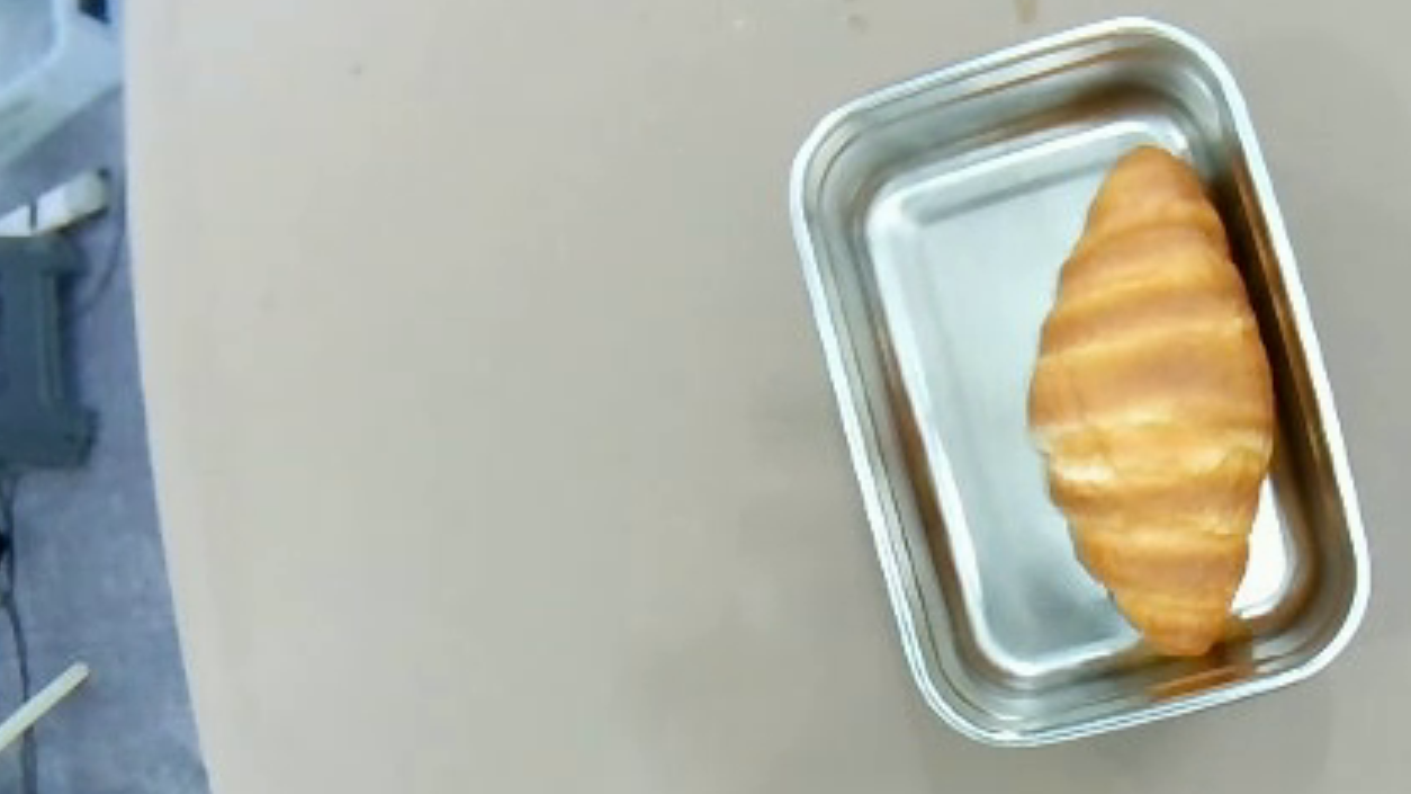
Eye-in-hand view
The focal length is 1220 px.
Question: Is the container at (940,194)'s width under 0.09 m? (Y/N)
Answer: N

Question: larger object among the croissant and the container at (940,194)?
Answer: the container

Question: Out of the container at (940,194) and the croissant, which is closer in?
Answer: the croissant

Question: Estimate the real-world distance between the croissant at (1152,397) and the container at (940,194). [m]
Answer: 0.101 m

